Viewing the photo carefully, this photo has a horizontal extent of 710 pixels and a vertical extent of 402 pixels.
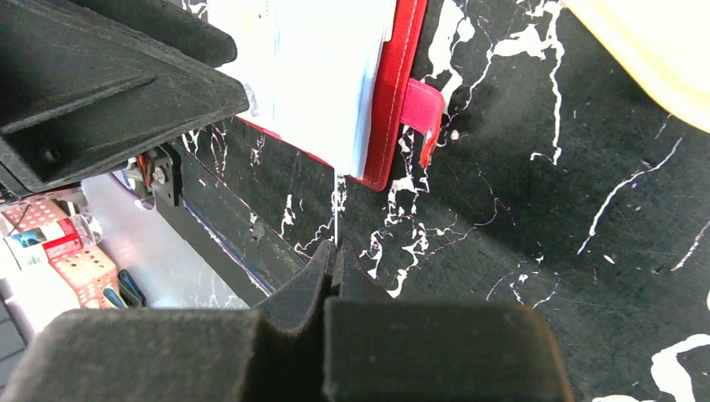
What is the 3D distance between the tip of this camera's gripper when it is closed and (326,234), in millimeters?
101

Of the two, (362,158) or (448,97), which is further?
(362,158)

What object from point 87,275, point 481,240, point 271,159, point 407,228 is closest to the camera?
point 481,240

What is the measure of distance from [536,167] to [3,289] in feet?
9.50

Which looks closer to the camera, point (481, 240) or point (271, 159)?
point (481, 240)

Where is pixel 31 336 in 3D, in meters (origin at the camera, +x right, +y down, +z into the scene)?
(-1.773, 0.719, 1.964)

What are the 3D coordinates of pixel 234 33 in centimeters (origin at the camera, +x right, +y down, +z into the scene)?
(-7.5, -10.5, 22.2)

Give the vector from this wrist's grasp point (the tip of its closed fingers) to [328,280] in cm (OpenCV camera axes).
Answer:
(0.1, 0.3, -5.2)

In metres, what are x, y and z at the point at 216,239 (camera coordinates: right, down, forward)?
(-0.139, 0.034, 0.360)

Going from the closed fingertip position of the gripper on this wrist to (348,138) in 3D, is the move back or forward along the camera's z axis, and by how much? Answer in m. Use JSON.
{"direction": "forward", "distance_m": 0.041}

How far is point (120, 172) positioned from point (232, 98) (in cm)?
42.7

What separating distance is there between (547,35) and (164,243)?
1.572ft

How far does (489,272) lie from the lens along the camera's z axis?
7.03 inches

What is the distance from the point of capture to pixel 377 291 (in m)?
0.09

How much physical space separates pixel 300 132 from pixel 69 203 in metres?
0.71

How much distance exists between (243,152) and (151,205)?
246 mm

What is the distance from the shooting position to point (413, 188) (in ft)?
0.62

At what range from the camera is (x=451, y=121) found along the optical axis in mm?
164

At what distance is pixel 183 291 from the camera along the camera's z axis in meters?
0.49

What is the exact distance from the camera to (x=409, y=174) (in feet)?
0.62

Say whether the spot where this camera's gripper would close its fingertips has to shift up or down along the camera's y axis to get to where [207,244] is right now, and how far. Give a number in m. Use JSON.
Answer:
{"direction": "down", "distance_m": 0.024}

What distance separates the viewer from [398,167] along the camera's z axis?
19.1 cm

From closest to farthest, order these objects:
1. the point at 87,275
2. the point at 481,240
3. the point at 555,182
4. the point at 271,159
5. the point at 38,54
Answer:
1. the point at 38,54
2. the point at 555,182
3. the point at 481,240
4. the point at 271,159
5. the point at 87,275

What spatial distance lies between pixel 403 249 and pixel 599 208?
0.10 metres

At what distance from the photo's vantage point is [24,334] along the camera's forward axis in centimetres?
196.4

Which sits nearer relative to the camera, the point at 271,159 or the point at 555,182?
the point at 555,182

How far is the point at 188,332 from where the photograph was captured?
3.2cm
